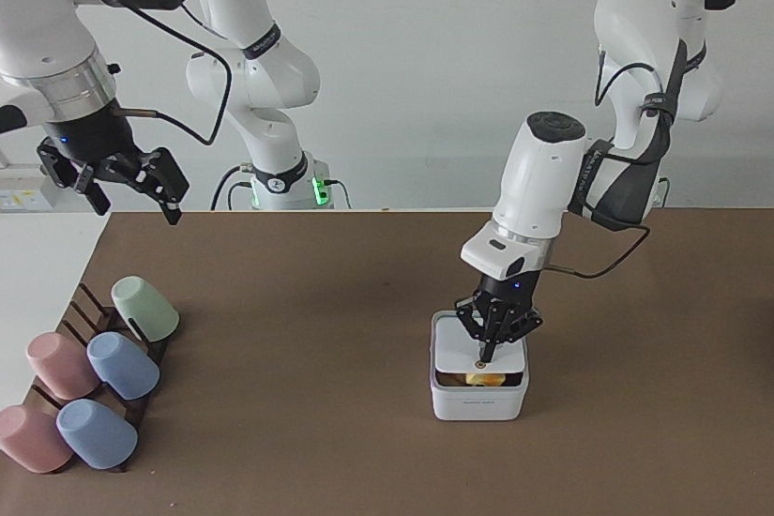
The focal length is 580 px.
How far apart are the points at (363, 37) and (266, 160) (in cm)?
55.4
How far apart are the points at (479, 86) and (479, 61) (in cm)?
8.4
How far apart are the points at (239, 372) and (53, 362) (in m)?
0.269
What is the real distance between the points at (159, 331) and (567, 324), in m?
0.728
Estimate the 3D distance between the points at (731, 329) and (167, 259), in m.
1.103
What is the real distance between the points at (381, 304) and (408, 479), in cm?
35.2
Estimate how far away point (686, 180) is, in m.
2.039
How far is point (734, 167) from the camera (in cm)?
200.2
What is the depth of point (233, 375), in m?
0.998
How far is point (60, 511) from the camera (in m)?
0.857
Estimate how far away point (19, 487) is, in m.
0.876
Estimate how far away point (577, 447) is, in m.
0.935
